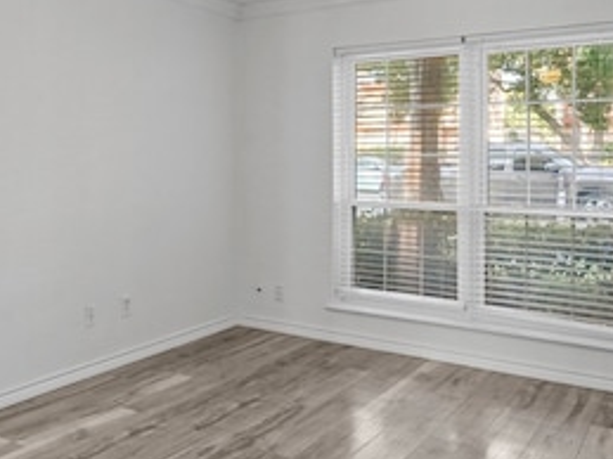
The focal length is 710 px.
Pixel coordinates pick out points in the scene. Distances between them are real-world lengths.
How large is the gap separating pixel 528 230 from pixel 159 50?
2.63m

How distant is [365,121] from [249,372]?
193cm

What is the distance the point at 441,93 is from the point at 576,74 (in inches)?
31.9

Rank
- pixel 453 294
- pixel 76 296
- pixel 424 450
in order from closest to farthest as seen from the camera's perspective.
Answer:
pixel 424 450, pixel 76 296, pixel 453 294

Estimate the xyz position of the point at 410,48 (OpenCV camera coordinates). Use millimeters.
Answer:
(687, -1235, 4848)

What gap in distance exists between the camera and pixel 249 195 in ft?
18.1

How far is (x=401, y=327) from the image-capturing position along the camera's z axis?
5.04m

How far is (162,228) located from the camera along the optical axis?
4827 millimetres

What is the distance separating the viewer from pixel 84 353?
4.22 metres

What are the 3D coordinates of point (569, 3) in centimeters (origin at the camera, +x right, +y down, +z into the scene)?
(153, -135, 432)

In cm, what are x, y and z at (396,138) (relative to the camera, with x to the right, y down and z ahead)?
(60, -65, 503)

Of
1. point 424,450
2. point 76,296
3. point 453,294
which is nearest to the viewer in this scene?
point 424,450

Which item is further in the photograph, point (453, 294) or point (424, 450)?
point (453, 294)

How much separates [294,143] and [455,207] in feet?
4.06

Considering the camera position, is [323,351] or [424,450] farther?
[323,351]

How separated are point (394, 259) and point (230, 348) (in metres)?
1.29

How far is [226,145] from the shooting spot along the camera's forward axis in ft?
17.8

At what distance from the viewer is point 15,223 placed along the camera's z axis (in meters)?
3.69

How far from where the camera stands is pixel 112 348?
444cm

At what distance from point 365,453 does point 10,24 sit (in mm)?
2770

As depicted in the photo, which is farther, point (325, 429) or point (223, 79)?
point (223, 79)

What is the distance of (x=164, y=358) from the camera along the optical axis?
469 centimetres

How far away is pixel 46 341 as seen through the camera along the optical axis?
395 cm
